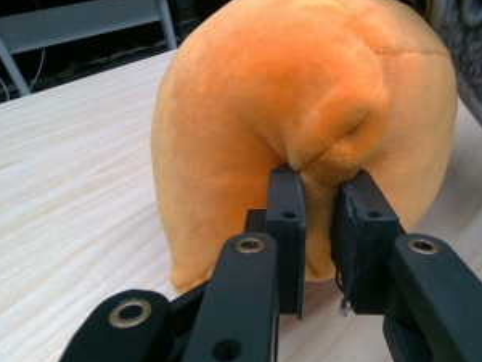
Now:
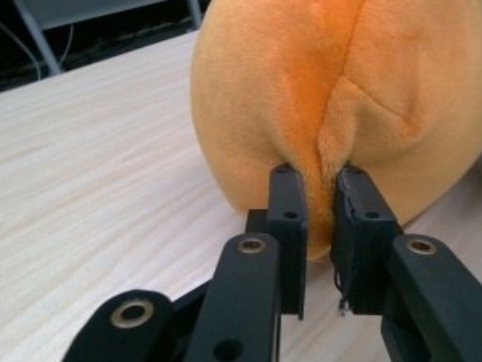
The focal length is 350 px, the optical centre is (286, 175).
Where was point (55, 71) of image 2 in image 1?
[25, 94]
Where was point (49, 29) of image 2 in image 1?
[18, 53]
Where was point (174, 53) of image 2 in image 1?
[147, 72]
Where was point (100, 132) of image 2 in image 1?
[74, 147]
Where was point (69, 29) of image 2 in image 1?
[41, 53]
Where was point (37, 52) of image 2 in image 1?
[7, 76]
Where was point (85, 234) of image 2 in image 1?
[60, 242]
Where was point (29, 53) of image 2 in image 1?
out of view
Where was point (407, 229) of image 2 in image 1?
hidden
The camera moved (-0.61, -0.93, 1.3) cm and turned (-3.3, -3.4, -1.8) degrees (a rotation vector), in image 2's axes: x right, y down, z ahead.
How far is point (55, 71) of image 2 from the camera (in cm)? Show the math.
In image 1: (25, 94)
Lens distortion: small
Without the rotation = (25, 94) rotated by (3.3, 3.4, 1.8) degrees = (55, 69)
Disparity in y = 69 - 71 = -2 px, too small to triangulate
Estimated depth ~ 159.8 cm
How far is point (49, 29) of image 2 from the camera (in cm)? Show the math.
In image 1: (18, 53)
Lens distortion: small
Without the rotation = (18, 53) rotated by (3.3, 3.4, 1.8) degrees = (48, 28)
Disparity in x = 48 - 49 = -1 px, too small to triangulate
Estimated depth ~ 156.6 cm
